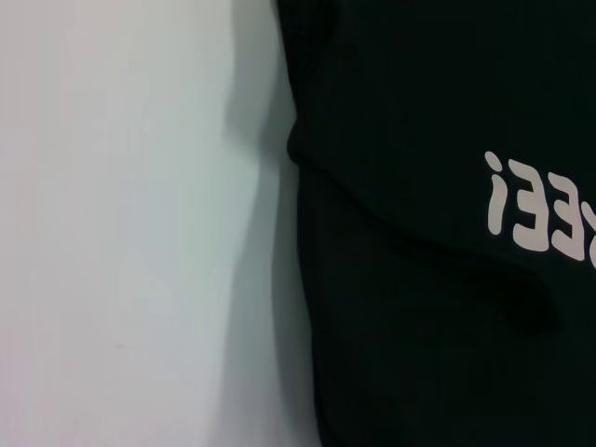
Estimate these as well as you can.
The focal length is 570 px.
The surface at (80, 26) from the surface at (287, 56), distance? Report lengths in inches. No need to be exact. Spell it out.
four inches

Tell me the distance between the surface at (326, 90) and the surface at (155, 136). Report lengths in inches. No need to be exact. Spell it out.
three inches

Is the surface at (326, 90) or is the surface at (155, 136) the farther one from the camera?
the surface at (326, 90)

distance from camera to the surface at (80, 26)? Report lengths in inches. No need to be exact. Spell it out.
eight inches

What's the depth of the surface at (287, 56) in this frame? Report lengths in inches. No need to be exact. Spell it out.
ten inches

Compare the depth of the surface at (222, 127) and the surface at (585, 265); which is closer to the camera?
the surface at (222, 127)

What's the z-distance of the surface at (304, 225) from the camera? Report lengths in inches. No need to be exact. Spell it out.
nine inches

